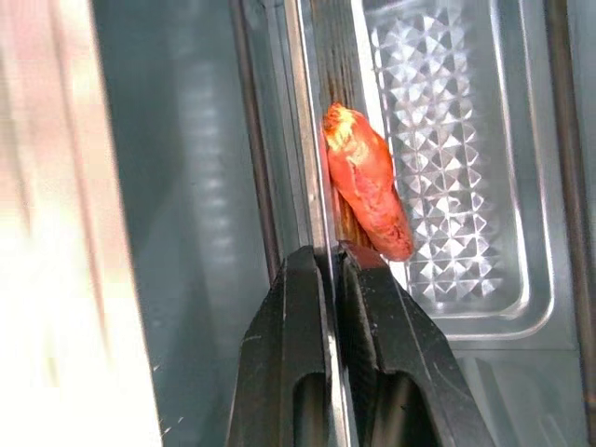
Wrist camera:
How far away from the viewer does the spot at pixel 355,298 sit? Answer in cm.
7.1 cm
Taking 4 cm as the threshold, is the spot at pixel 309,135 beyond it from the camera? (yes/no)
yes
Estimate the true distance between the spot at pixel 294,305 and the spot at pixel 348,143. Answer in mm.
47 mm
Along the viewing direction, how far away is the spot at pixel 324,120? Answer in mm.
99 mm
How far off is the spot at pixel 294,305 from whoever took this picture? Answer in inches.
2.7 in
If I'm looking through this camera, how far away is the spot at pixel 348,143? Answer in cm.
9.5 cm
